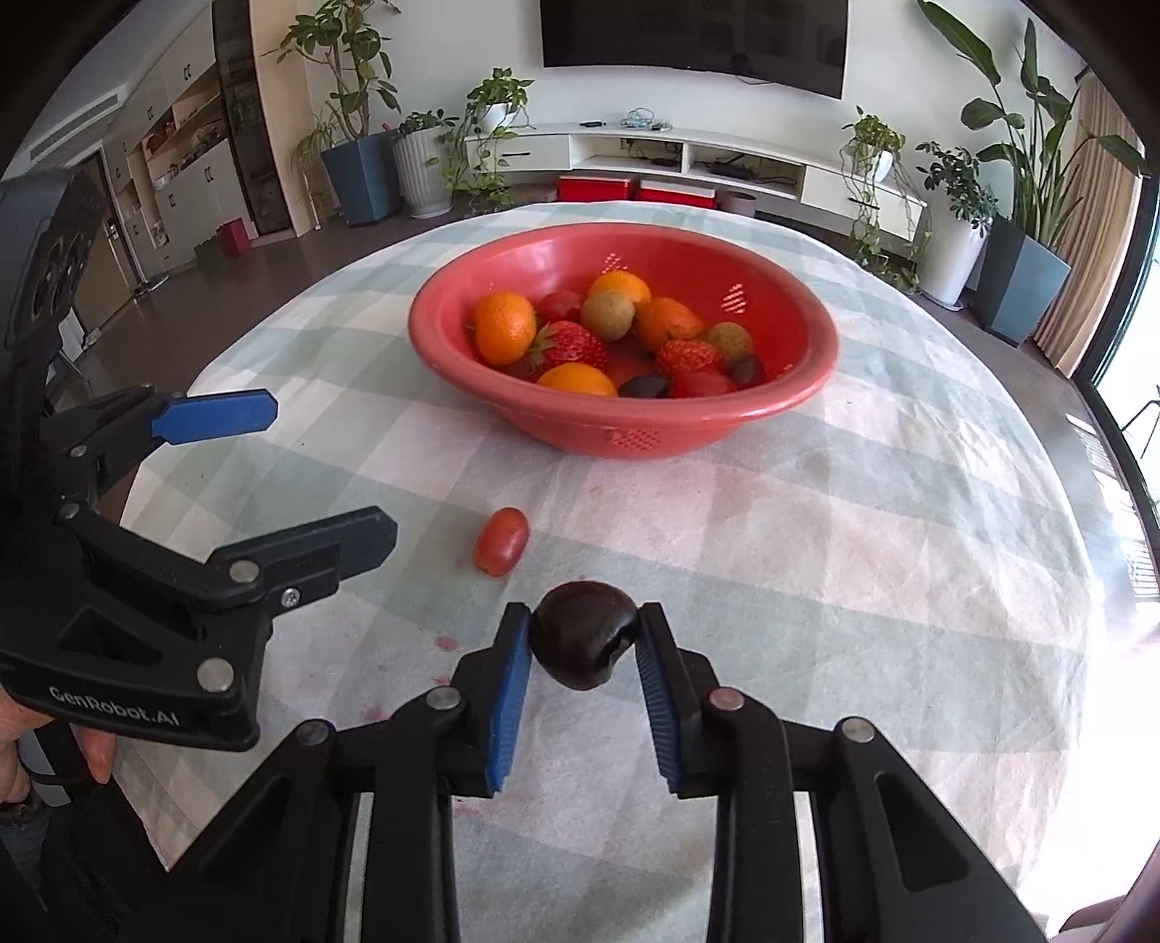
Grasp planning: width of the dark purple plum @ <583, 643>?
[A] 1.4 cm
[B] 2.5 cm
B
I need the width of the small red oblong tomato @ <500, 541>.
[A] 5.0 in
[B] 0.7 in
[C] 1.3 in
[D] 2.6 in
B
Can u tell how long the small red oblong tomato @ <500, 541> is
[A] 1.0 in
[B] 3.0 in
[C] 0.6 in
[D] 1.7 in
A
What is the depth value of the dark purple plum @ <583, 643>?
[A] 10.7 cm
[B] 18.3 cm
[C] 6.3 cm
A
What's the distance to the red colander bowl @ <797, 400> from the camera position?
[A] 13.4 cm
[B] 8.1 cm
A
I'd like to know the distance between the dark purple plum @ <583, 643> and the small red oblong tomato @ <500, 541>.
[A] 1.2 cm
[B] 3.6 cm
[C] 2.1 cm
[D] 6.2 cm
D
